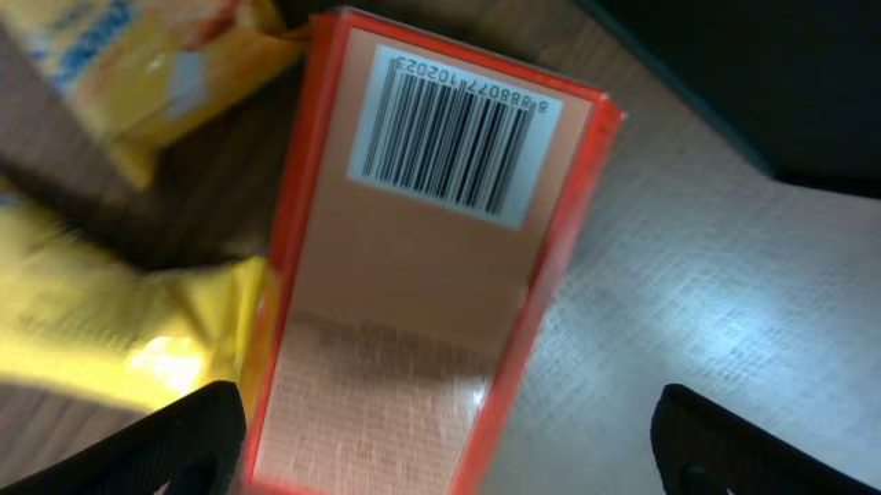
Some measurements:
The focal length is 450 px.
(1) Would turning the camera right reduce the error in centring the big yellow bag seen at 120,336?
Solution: No.
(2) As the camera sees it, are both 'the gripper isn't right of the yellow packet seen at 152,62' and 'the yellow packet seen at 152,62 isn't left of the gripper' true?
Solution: No.
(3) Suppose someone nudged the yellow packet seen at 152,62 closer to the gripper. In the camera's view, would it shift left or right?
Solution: Right.
